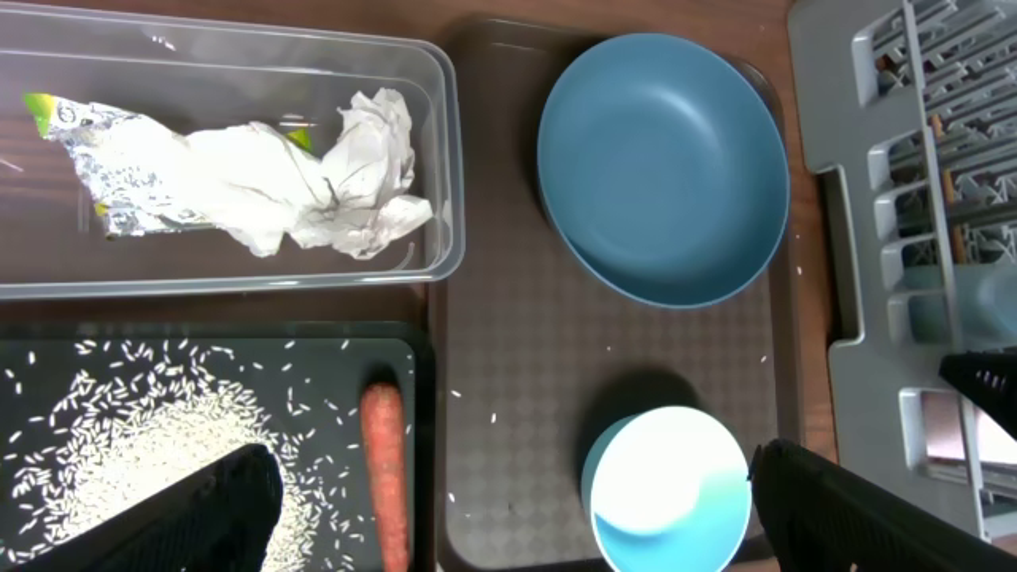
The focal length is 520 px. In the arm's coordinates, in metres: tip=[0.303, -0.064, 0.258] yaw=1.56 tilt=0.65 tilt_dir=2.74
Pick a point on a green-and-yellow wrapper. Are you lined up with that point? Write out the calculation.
Green-and-yellow wrapper: at (80, 129)
Spot straight below the gripper: (399, 389)
Error right in the image ≈ -0.179 m
Error up in the image ≈ 0.140 m
Image right, in the arm's axes = (cos(yaw), sin(yaw)) = (cos(1.56), sin(1.56)) = (0.011, 1.000)
Image up, in the arm's axes = (-sin(yaw), cos(yaw)) = (-1.000, 0.011)
Move = error right × image right + error up × image up = -0.179 × (0.011, 1.000) + 0.140 × (-1.000, 0.011) = (-0.142, -0.177) m
Goal = tip + move = (0.303, -0.064) + (-0.142, -0.177) = (0.161, -0.241) m
Length of the move = √((-0.142)² + (-0.177)²) = 0.227 m
Lined up (within 0.02 m)? 0.227 ≥ 0.02, so no
